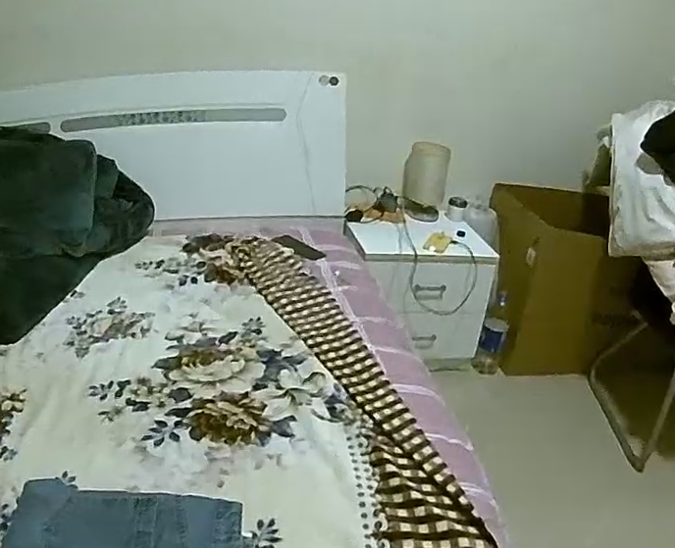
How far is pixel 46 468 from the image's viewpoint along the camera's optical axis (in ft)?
2.78

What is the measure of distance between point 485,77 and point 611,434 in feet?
4.33

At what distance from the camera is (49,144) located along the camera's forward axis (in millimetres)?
1464

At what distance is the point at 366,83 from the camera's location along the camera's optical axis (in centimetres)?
185.1

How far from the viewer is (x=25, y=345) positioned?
45.24 inches

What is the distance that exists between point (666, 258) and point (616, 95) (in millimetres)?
850

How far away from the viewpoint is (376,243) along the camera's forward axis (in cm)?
181.1

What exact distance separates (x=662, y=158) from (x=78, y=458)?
1.68 m

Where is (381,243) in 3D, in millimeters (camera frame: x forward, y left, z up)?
(1813, -135, 95)

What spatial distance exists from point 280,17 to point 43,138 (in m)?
0.78

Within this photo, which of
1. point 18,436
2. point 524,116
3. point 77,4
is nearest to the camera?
point 18,436

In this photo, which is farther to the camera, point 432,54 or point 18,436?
point 432,54

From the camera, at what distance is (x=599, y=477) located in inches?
69.30

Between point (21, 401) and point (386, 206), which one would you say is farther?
point (386, 206)

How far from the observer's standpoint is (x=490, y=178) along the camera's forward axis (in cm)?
211.5

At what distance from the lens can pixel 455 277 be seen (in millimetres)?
1866

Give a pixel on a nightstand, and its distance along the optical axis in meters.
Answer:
[439,274], 1.845 meters

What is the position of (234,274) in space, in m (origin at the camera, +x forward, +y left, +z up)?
(1.529, 0.266, -0.001)
